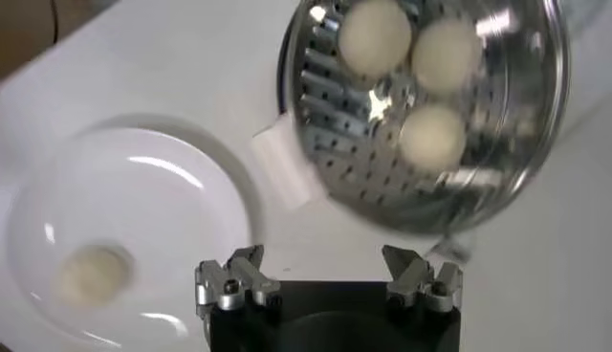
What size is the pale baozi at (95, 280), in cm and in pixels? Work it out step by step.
True size ≈ 8.2 cm
Edges: (95, 246), (95, 305)
Size in pixels = 305 − 246 = 59 px
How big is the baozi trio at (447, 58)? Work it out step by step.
True size ≈ 7.5 cm
Edges: (429, 24), (462, 85)
Size in pixels = √((462 − 429)² + (85 − 24)²) = 69 px
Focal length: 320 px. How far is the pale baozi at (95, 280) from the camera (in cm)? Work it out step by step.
Depth = focal length × true size ÷ size in pixels = 320 × 8.2 ÷ 59 = 44.5 cm
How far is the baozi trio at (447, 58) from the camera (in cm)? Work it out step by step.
Depth = focal length × true size ÷ size in pixels = 320 × 7.5 ÷ 69 = 34.8 cm
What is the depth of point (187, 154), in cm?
44.1
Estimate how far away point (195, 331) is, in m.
0.493
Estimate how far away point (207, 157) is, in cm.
44.4
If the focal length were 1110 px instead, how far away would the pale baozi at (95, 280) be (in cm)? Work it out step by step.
Depth = focal length × true size ÷ size in pixels = 1110 × 8.2 ÷ 59 = 154.3 cm
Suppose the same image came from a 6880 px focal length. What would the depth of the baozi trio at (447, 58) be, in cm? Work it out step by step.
Depth = focal length × true size ÷ size in pixels = 6880 × 7.5 ÷ 69 = 747.8 cm
